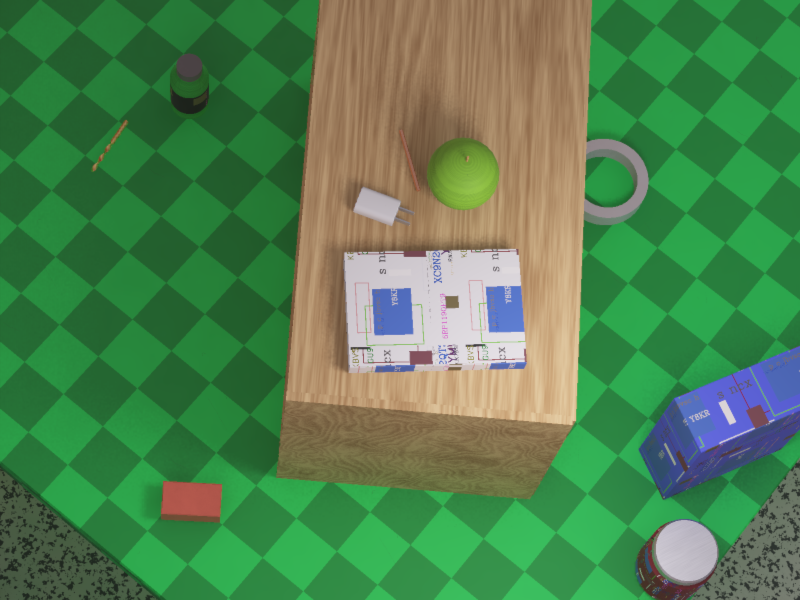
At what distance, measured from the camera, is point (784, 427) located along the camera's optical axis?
7.856ft

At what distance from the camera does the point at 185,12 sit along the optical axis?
265.5cm

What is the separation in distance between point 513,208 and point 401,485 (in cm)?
37.8

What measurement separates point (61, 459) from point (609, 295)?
66.6cm

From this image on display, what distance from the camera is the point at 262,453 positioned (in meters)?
2.479

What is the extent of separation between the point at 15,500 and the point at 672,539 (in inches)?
42.71

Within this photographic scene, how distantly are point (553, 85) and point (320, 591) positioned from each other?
617 millimetres

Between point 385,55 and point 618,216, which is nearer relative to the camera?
point 385,55

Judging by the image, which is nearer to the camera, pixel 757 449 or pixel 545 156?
pixel 545 156

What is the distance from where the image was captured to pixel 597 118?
2655 millimetres

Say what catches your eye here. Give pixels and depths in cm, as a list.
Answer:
- jar (677, 560): 237.7 cm
- plug (379, 207): 224.7 cm

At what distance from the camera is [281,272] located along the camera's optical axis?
2.554 meters

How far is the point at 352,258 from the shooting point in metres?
2.222

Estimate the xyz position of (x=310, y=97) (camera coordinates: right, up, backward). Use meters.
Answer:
(-0.107, 0.243, -2.621)

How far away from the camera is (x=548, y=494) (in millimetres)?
2492

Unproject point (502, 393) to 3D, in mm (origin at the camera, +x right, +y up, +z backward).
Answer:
(104, -95, -2208)

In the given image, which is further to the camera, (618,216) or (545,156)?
(618,216)

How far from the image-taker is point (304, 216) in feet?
7.395
